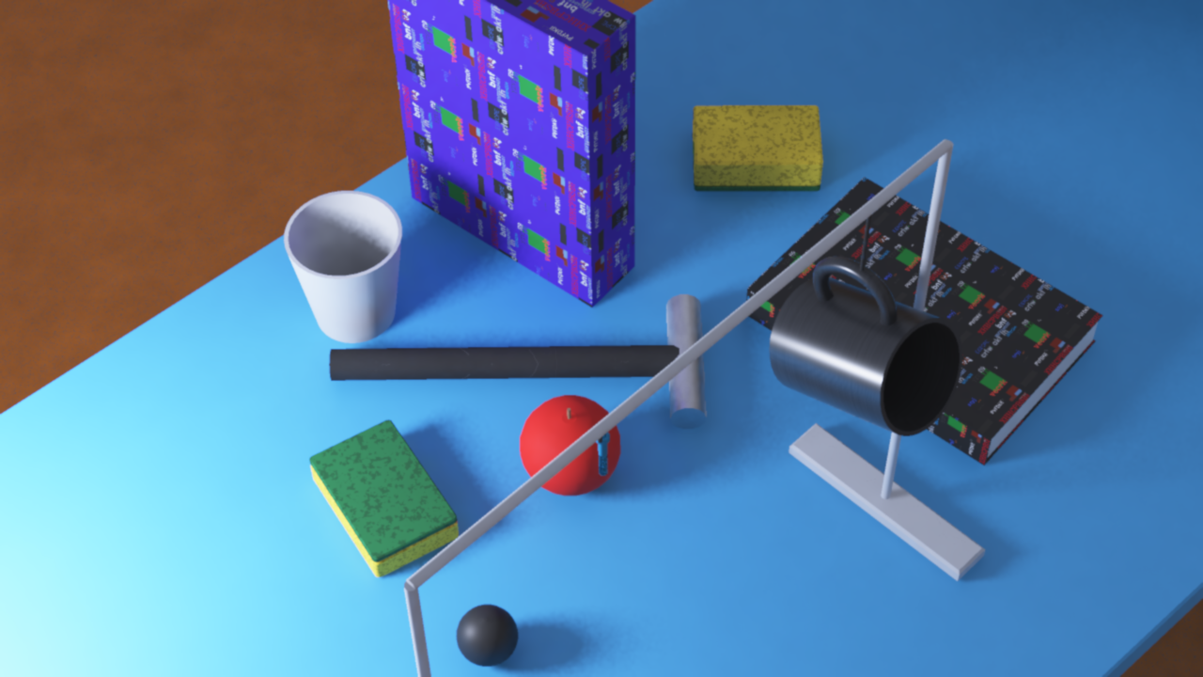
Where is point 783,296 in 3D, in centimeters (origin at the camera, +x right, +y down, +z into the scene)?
(14.1, -3.2, 158.2)

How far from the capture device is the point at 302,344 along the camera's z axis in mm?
1598

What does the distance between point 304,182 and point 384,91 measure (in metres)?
0.18

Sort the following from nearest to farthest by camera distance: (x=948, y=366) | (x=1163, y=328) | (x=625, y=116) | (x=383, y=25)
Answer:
(x=948, y=366), (x=625, y=116), (x=1163, y=328), (x=383, y=25)

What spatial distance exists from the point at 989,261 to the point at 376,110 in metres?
1.21

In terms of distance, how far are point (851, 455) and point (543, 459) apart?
232 millimetres

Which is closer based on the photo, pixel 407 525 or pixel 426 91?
pixel 407 525

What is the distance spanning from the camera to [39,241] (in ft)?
8.19

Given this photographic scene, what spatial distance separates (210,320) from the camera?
1.61m

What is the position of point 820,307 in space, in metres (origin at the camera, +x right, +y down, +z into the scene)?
(0.134, -0.019, 1.258)

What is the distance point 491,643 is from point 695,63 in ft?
2.04

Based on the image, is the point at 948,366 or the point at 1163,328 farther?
the point at 1163,328

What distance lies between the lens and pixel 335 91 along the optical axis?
265.1 centimetres

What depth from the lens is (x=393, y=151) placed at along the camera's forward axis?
258.3 centimetres

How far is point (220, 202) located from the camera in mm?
2532

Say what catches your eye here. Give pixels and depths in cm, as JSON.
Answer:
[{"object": "mug", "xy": [858, 346], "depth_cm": 122.6}]

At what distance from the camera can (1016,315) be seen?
1.57 m

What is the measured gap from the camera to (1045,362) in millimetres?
1539
